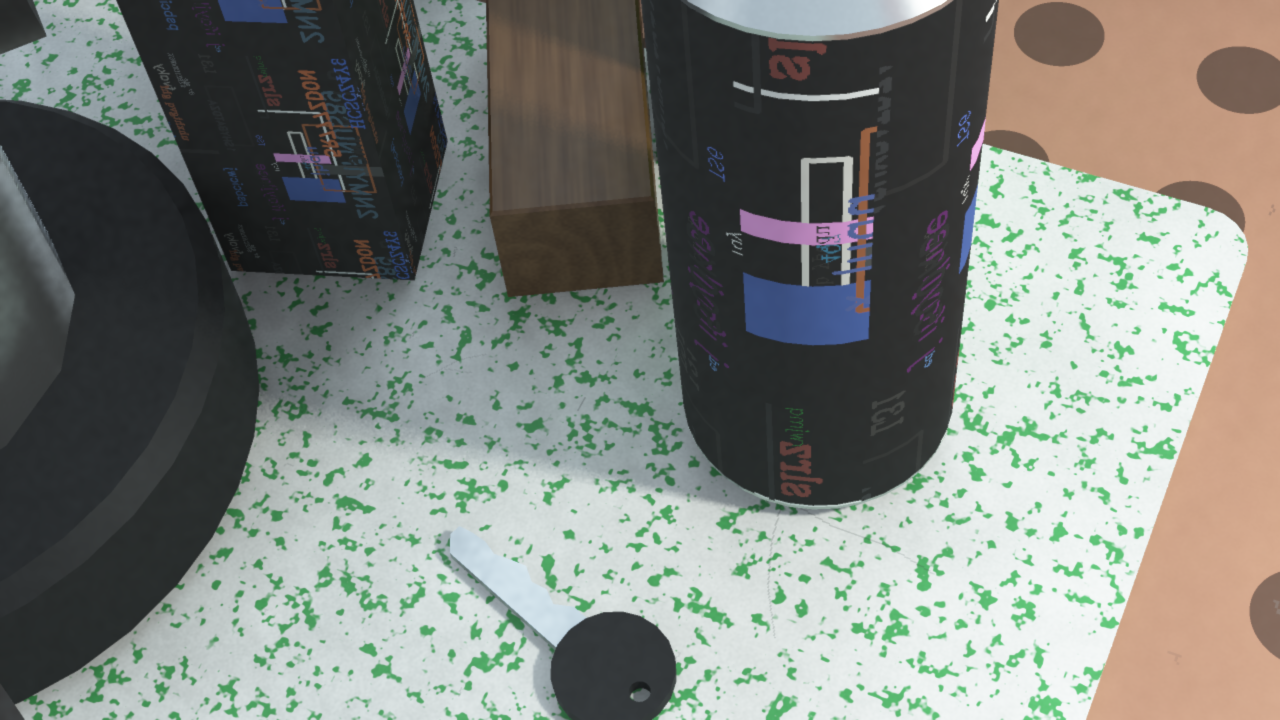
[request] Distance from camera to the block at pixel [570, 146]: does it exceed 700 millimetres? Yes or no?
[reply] no
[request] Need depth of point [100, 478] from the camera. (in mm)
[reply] 329 millimetres or so.
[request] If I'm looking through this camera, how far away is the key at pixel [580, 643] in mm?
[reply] Its depth is about 339 millimetres.
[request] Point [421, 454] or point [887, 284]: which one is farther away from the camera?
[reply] Point [421, 454] is the farther one.
